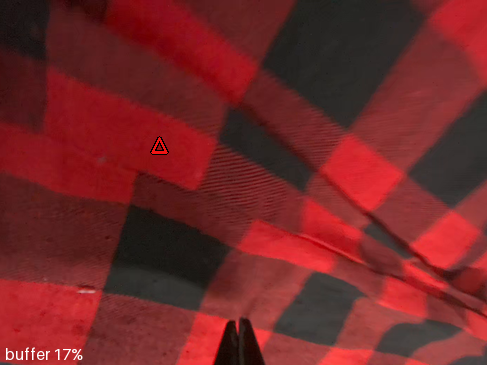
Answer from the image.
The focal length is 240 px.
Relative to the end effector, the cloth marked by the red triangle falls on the left.
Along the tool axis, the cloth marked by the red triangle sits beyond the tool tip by 1.9cm.
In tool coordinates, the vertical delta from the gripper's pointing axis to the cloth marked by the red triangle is 6.8cm up.
